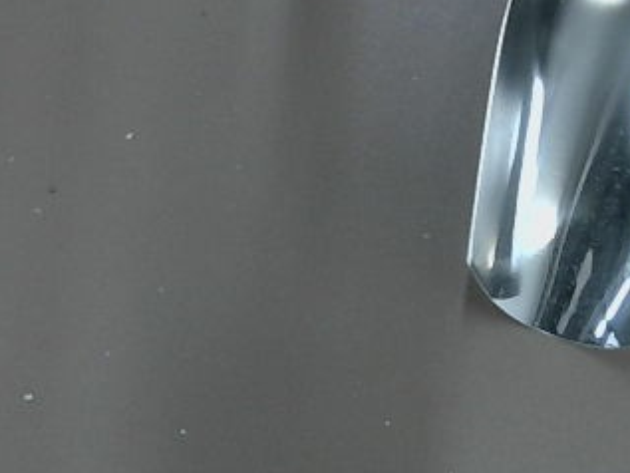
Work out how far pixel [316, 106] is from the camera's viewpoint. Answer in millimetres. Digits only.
318

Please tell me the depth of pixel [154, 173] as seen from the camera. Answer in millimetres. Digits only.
327

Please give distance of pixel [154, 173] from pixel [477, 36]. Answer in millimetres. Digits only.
121

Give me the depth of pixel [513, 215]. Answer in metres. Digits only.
0.283

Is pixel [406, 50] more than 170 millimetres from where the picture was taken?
Yes.

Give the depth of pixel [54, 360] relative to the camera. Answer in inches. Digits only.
13.0

